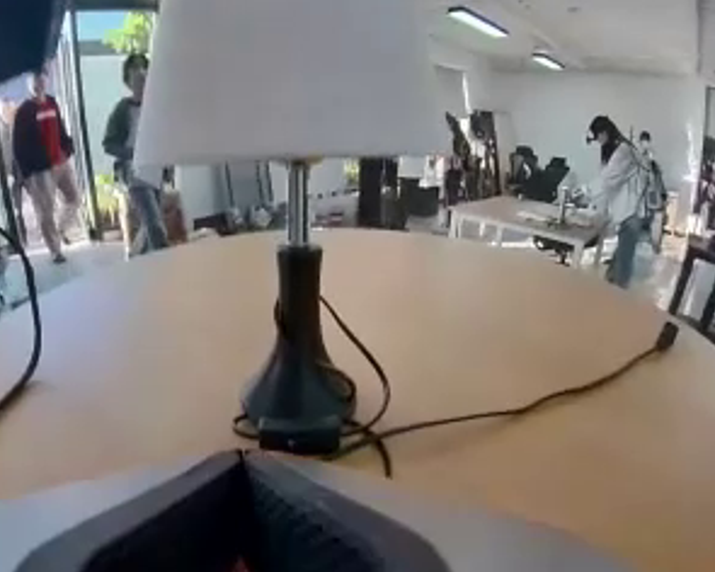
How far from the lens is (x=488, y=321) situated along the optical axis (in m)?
0.435

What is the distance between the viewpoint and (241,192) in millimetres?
3600

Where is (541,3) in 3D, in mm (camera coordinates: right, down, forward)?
(1968, -2663, 3057)

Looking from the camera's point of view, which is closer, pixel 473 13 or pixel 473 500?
pixel 473 500

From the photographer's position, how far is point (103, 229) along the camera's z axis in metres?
3.102

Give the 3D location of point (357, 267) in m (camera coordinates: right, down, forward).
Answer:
(0.001, -0.029, 0.588)

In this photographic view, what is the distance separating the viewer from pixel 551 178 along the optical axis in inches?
175.51

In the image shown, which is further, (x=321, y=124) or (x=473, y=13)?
(x=473, y=13)

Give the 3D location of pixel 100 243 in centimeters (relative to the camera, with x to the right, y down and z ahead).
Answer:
(-257.3, -43.6, 308.1)

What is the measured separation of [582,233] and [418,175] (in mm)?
2574

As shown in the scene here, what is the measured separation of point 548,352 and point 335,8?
35.9 cm

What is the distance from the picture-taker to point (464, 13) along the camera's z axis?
3.102 m

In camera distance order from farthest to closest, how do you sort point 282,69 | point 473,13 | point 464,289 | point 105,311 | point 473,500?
point 473,13 → point 464,289 → point 105,311 → point 473,500 → point 282,69

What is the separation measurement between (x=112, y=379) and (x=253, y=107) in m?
0.275

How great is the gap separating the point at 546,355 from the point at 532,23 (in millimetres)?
4516

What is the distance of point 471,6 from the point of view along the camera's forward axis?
312.3 cm

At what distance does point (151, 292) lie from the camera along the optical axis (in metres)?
0.462

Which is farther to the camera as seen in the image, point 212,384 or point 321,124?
point 212,384

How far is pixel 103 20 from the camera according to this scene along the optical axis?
2.438 metres

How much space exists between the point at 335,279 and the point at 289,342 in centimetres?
28.8

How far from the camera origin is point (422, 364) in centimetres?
34.7

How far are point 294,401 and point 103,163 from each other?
150.57 inches

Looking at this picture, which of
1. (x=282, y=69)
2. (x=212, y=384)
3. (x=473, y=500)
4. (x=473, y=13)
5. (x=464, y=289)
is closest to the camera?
(x=282, y=69)
